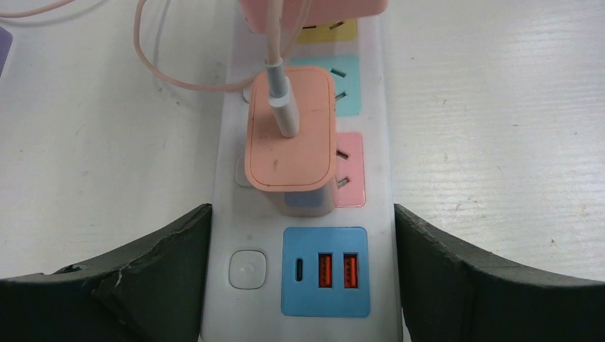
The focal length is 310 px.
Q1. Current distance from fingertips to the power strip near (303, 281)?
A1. Approximately 1.5 inches.

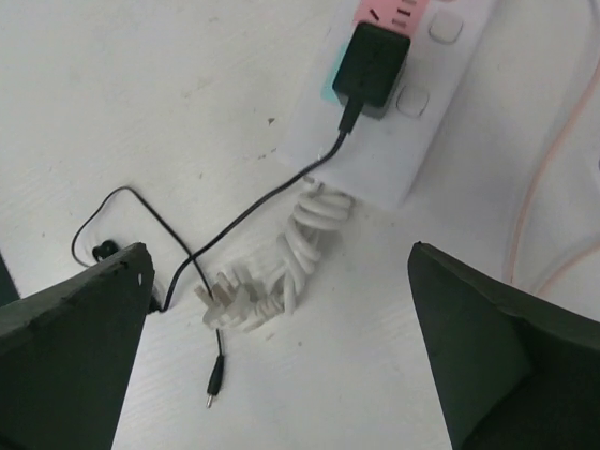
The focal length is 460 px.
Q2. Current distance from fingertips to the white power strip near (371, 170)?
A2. Approximately 4.9 inches.

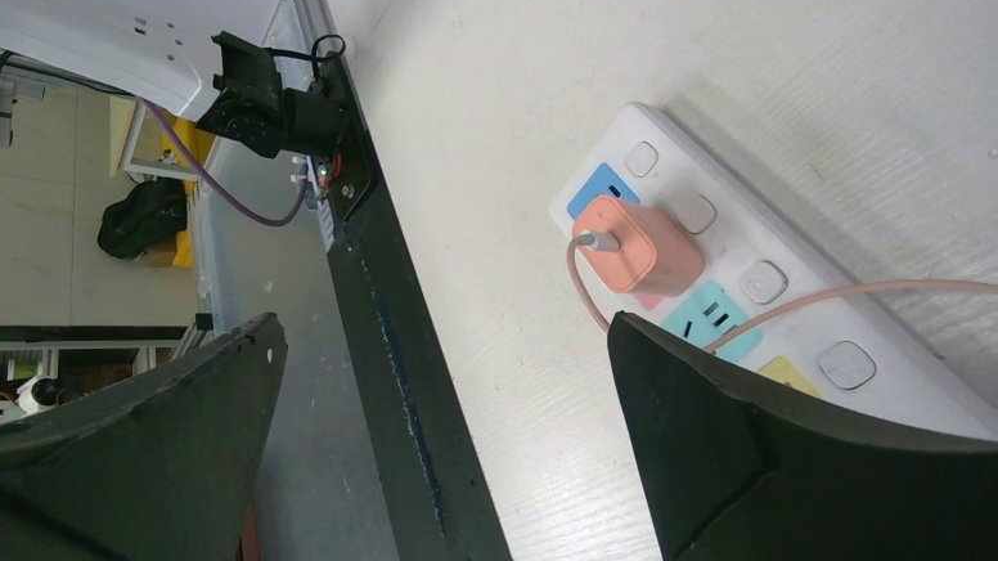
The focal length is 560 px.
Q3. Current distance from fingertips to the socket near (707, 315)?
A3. Approximately 5.6 inches.

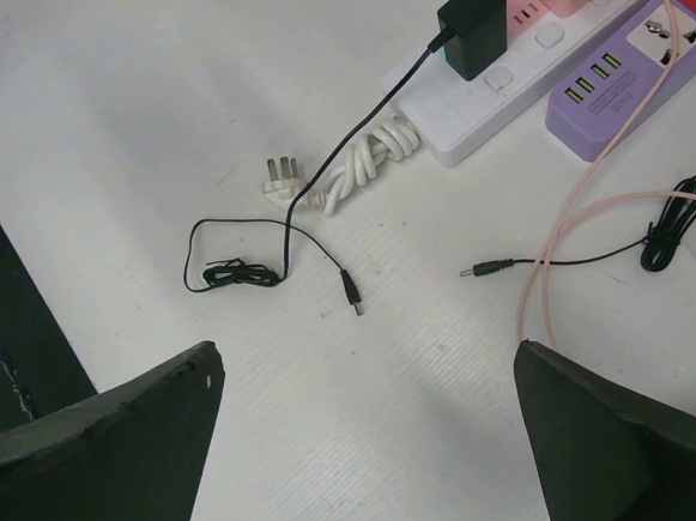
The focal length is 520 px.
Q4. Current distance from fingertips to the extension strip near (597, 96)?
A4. Approximately 10.2 inches.

